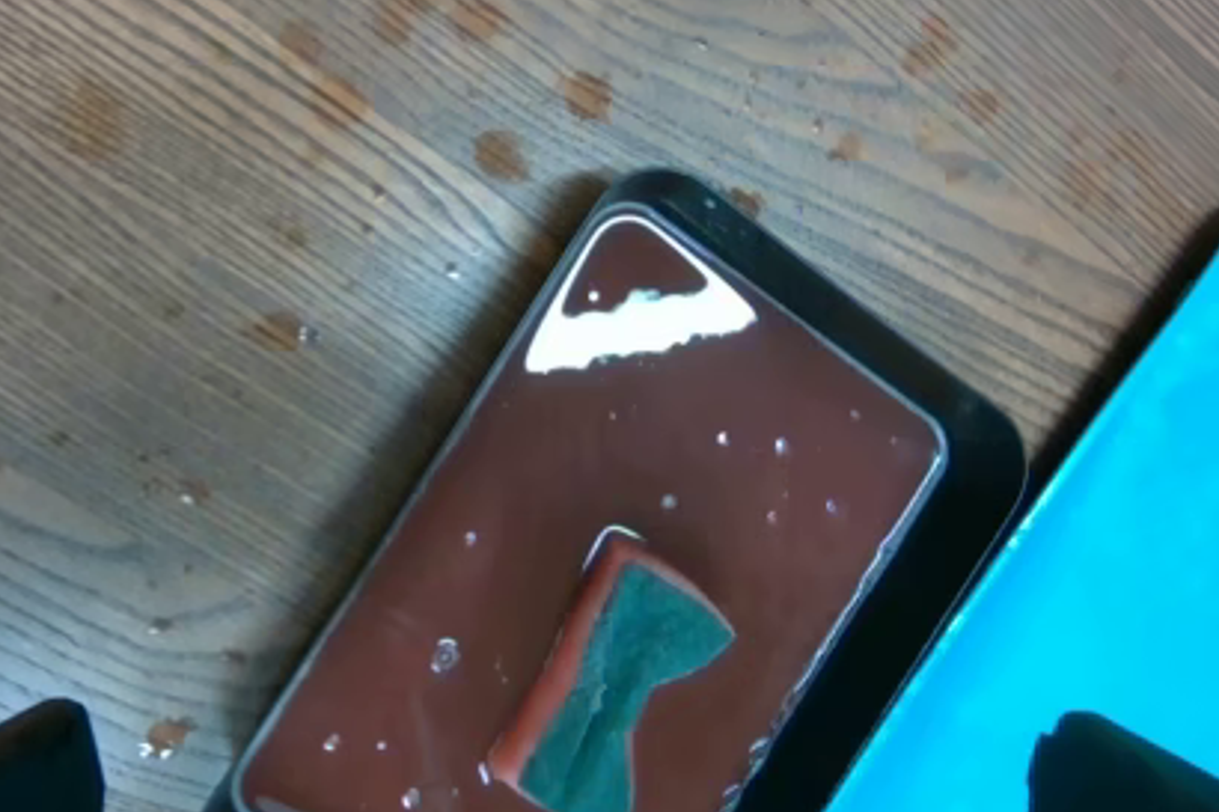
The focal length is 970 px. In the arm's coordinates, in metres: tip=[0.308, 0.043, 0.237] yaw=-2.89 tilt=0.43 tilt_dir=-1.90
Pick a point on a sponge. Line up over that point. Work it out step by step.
Sponge: at (640, 635)
Spot straight below the gripper: (393, 440)
Offset right in the image: about 0.086 m
Offset up in the image: about -0.070 m
Image right, in the arm's axes = (cos(yaw), sin(yaw)) = (cos(-2.89), sin(-2.89)) = (-0.969, -0.249)
Image up, in the arm's axes = (-sin(yaw), cos(yaw)) = (0.249, -0.969)
Move = offset right * image right + offset up * image up = 0.086 * (-0.969, -0.249) + (-0.070) * (0.249, -0.969) = (-0.101, 0.046) m
New position = tip + move = (0.308, 0.043) + (-0.101, 0.046) = (0.207, 0.089) m
Length of the move = sqrt((-0.101)^2 + 0.046^2) = 0.111 m
Lined up before moving (within 0.02 m)? 0.111 >= 0.02, so no
